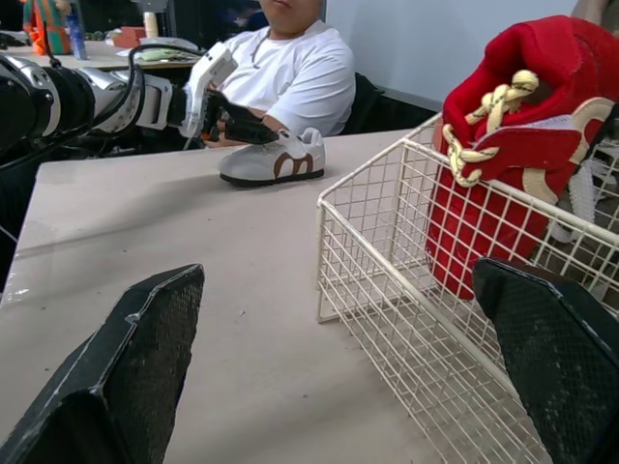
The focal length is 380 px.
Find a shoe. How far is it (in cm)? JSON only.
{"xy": [523, 142], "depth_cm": 17.4}
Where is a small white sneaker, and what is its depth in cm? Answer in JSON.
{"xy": [291, 159], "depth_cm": 52.2}
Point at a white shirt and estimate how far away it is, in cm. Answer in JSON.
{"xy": [297, 79], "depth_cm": 89.2}
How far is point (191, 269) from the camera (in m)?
0.095
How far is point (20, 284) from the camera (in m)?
0.330
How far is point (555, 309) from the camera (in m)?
0.070
